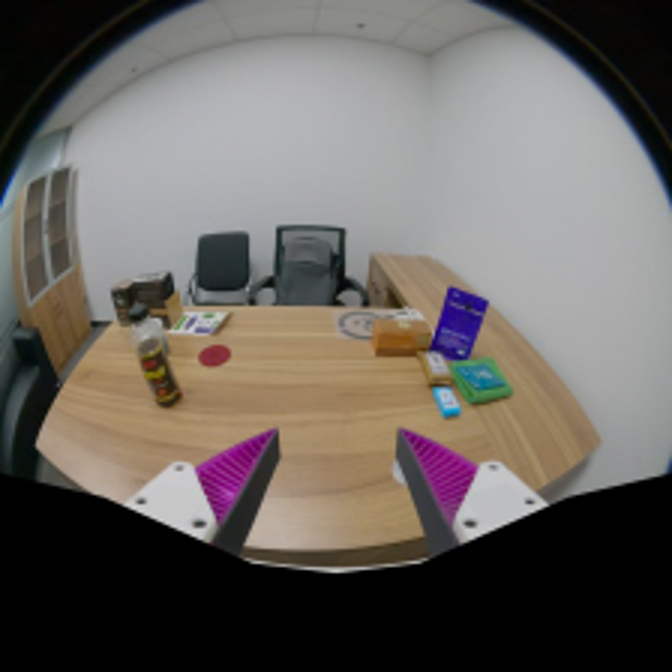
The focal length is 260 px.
Operator: Could you figure out which of the purple box at (457, 319) and the dark brown bottle at (157, 370) is farther away?
Robot: the purple box
Operator: How far away does the brown box at (397, 340) sit from the point where this was shot?
Robot: 67.5cm
Operator: Distance of the spot at (478, 337) from camera < 110cm? Answer yes or no.
Robot: yes
Operator: What depth would a depth sensor at the camera report for the wooden table at (301, 406)?
Robot: 52.9cm
